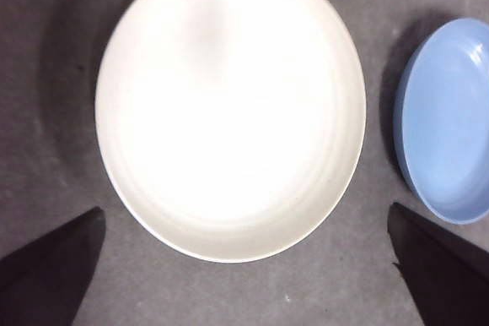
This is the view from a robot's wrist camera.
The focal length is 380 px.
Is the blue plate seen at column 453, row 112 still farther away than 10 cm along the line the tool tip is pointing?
Yes

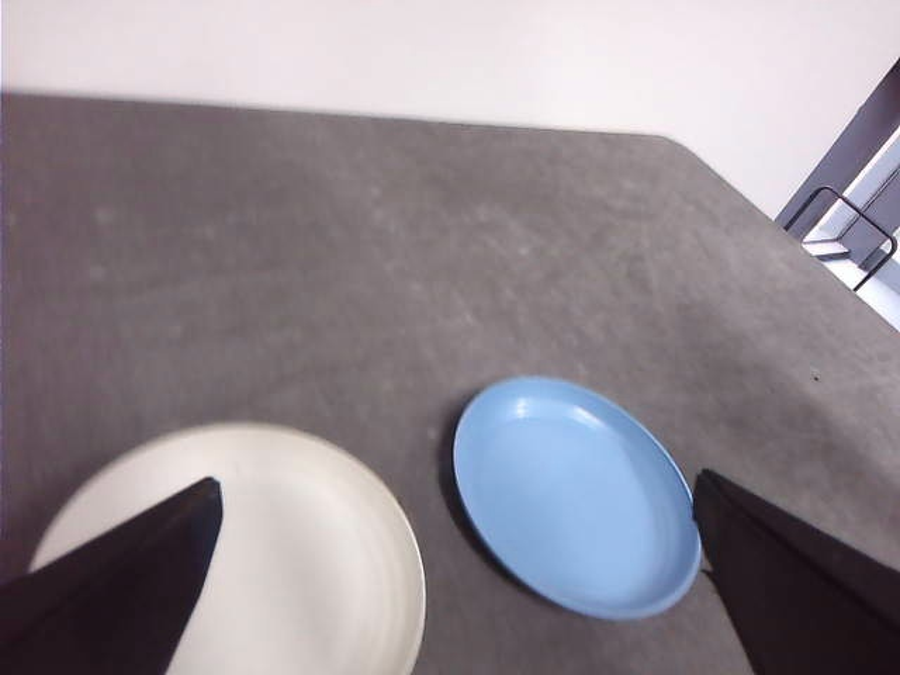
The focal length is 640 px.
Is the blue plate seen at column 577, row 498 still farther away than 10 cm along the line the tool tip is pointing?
Yes

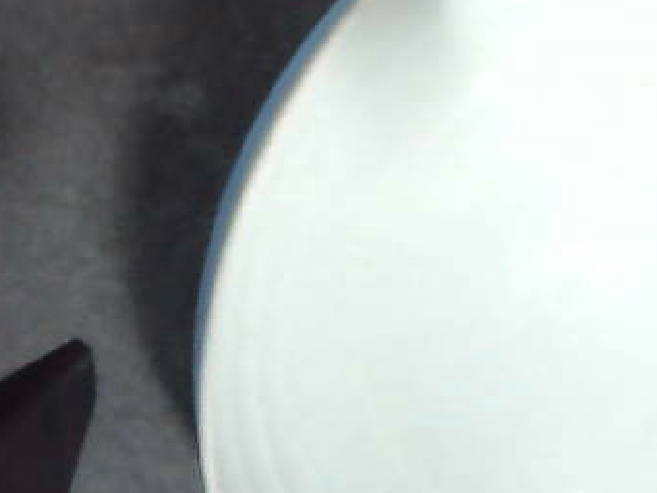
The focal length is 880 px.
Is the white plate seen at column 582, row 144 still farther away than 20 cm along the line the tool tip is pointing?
No

